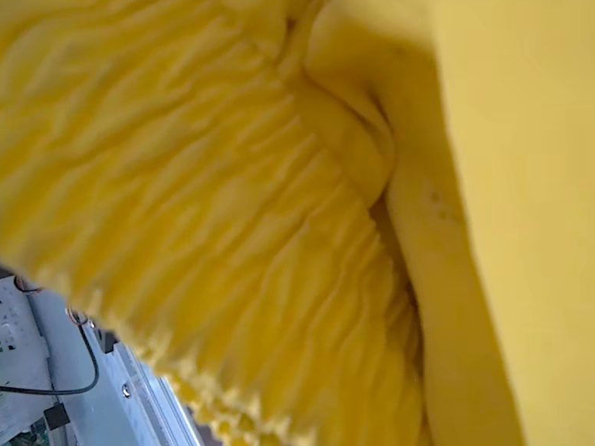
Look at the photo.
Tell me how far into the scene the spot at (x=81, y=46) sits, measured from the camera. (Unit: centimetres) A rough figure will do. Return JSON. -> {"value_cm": 6}
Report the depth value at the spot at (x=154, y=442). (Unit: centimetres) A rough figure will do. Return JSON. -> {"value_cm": 36}
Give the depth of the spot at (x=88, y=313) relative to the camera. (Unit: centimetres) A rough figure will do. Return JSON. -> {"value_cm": 7}
